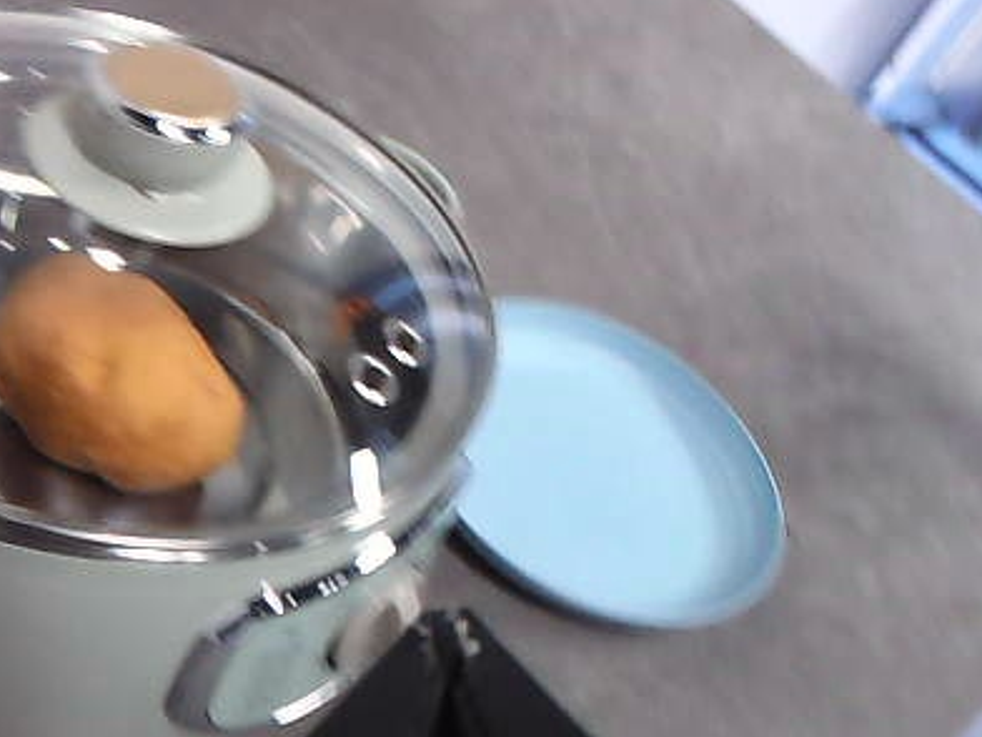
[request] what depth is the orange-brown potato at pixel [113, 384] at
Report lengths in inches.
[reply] 14.0 in.
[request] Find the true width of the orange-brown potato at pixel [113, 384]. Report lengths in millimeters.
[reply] 64 mm.
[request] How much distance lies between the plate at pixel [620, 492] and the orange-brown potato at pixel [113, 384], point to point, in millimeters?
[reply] 283 mm.
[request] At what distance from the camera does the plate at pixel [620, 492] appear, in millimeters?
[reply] 560 mm.
